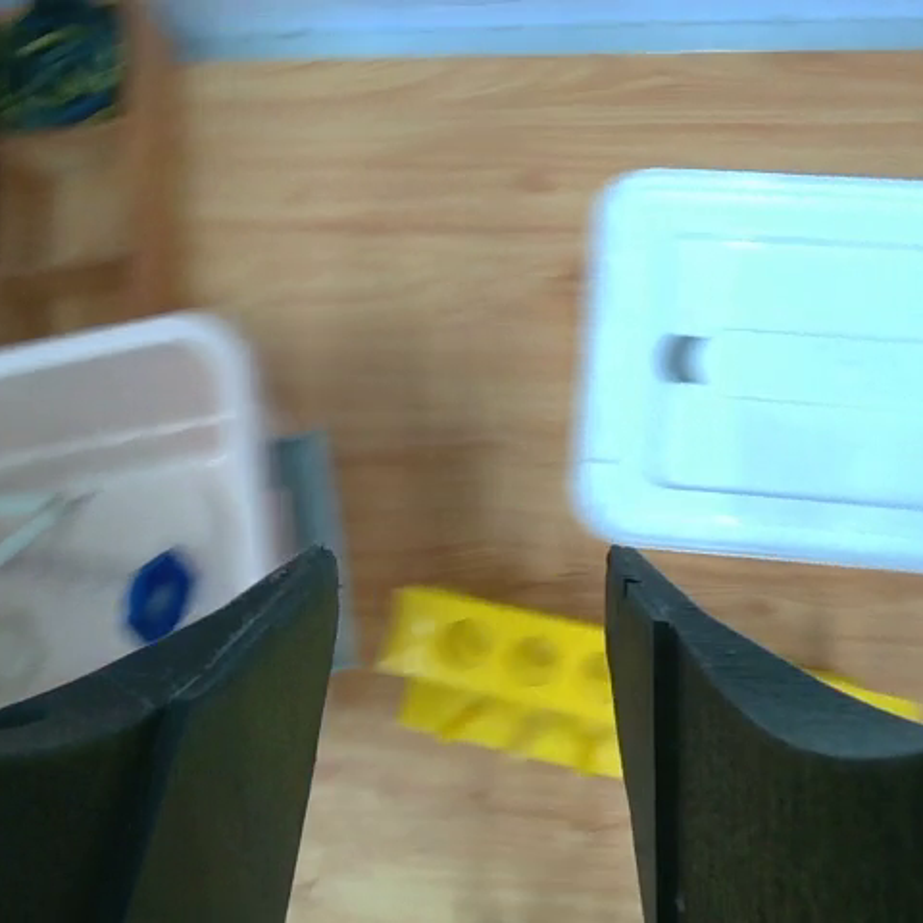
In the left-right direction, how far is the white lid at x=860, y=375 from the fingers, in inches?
Something like 8.0 inches to the right.

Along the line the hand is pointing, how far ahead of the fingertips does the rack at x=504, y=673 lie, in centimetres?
8.2 centimetres forward.

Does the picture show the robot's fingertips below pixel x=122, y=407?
Yes.

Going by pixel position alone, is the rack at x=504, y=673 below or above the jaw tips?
In the picture, the rack at x=504, y=673 is below the jaw tips.

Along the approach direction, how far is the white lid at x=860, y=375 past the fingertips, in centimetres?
About 25.0 centimetres, forward only.

